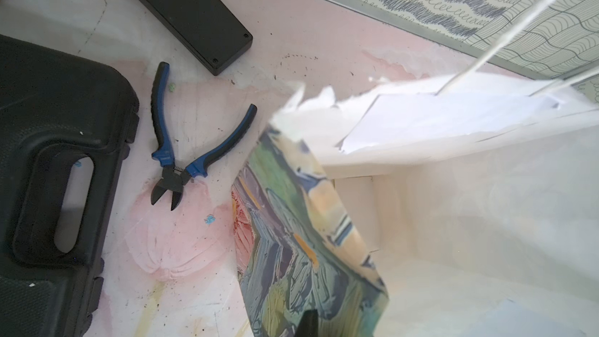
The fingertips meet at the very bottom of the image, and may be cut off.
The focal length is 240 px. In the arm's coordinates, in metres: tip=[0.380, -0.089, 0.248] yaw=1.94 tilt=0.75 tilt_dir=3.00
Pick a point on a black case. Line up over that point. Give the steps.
Black case: at (48, 200)
Going straight down, the gripper lands at: (255, 260)
Error right in the picture ≈ -0.178 m
Error up in the picture ≈ 0.057 m
Picture right, in the arm's axes = (cos(yaw), sin(yaw)) = (cos(1.94), sin(1.94)) = (-0.361, 0.933)
Picture up, in the arm's axes = (-sin(yaw), cos(yaw)) = (-0.933, -0.361)
Move = error right × picture right + error up × picture up = -0.178 × (-0.361, 0.933) + 0.057 × (-0.933, -0.361) = (0.011, -0.187) m
New position = tip + move = (0.380, -0.089) + (0.011, -0.187) = (0.391, -0.276) m
Length of the move = √(0.011² + (-0.187)²) = 0.187 m
Lined up already (within 0.02 m)? 0.187 ≥ 0.02, so no
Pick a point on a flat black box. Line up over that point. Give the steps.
Flat black box: at (194, 18)
Going straight down, the gripper lands at: (255, 260)
Error right in the picture ≈ -0.086 m
Error up in the picture ≈ 0.263 m
Picture right, in the arm's axes = (cos(yaw), sin(yaw)) = (cos(1.94), sin(1.94)) = (-0.361, 0.933)
Picture up, in the arm's axes = (-sin(yaw), cos(yaw)) = (-0.933, -0.361)
Move = error right × picture right + error up × picture up = -0.086 × (-0.361, 0.933) + 0.263 × (-0.933, -0.361) = (-0.214, -0.175) m
New position = tip + move = (0.380, -0.089) + (-0.214, -0.175) = (0.166, -0.264) m
Length of the move = √((-0.214)² + (-0.175)²) = 0.276 m
Lined up already (within 0.02 m)? 0.276 ≥ 0.02, so no
